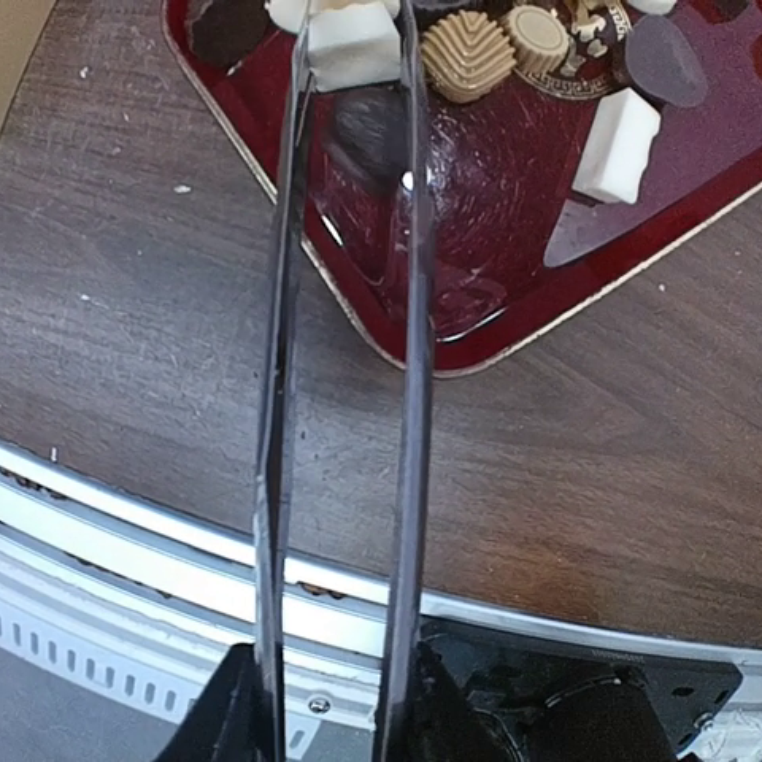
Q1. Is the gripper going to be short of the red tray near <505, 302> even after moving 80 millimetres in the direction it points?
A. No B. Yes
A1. B

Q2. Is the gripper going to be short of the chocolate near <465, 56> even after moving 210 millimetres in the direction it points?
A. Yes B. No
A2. B

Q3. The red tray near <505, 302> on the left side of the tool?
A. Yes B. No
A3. B

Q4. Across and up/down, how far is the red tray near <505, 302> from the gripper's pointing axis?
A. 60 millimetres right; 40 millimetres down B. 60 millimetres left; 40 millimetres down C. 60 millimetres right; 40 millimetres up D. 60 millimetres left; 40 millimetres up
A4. C

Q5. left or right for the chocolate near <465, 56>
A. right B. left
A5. A

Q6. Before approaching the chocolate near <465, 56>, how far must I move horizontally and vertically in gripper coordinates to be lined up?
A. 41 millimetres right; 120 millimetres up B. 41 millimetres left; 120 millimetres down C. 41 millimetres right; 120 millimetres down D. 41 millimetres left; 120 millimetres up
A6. A

